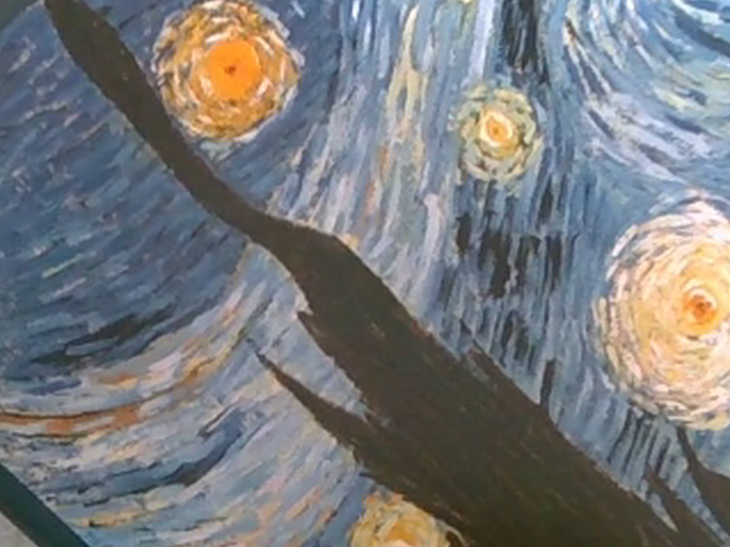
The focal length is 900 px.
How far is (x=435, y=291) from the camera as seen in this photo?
0.087 meters

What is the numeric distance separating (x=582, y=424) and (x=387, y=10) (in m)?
0.045

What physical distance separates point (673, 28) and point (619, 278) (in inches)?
1.08

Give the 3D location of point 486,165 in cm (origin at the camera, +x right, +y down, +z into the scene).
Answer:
(1.2, -1.0, 9.3)

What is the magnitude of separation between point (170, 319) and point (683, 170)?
57 mm

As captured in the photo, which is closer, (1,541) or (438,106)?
(438,106)

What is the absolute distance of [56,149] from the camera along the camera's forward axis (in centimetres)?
7.7

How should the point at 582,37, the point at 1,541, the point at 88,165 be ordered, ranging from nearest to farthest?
the point at 88,165 → the point at 582,37 → the point at 1,541

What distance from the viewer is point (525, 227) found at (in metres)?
0.094

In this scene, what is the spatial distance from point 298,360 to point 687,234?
45mm

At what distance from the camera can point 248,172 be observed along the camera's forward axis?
8.2 cm

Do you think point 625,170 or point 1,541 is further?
point 1,541

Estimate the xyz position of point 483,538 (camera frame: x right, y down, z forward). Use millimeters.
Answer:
(11, 26, 88)

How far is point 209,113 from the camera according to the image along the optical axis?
0.265ft

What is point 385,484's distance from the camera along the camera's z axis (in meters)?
0.085

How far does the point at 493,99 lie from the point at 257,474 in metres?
0.044

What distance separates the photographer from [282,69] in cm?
8.3

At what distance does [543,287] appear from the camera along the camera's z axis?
93 millimetres

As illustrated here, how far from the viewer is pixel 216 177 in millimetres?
81

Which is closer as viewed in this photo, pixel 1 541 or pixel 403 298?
pixel 403 298

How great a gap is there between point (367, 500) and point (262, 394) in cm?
1.4

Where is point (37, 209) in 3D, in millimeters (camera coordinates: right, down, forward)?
(-29, -6, 77)

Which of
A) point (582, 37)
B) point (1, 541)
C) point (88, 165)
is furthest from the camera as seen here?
point (1, 541)
